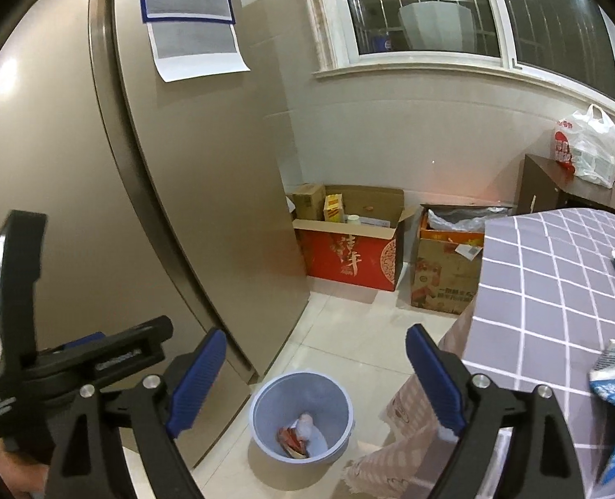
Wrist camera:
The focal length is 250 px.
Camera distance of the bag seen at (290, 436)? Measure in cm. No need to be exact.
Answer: 60 cm.
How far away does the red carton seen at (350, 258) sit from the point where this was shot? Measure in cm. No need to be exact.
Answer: 111 cm.
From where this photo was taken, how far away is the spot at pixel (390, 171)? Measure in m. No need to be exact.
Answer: 1.02 m.
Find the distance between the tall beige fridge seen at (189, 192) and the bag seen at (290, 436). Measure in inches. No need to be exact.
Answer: 28 in.
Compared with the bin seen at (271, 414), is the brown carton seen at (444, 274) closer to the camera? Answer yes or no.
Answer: No.
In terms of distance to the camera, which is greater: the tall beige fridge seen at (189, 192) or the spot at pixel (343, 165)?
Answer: The spot at pixel (343, 165).
